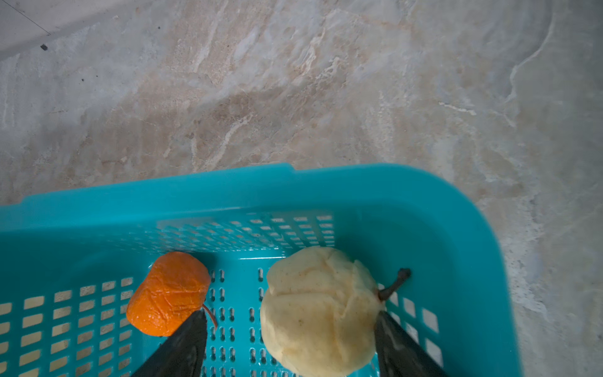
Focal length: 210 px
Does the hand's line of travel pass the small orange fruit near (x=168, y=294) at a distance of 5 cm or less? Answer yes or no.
no
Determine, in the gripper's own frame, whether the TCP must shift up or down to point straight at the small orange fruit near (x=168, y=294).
down
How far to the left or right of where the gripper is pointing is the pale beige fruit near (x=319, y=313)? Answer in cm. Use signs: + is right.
1.5
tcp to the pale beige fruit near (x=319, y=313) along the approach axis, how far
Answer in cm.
0.6
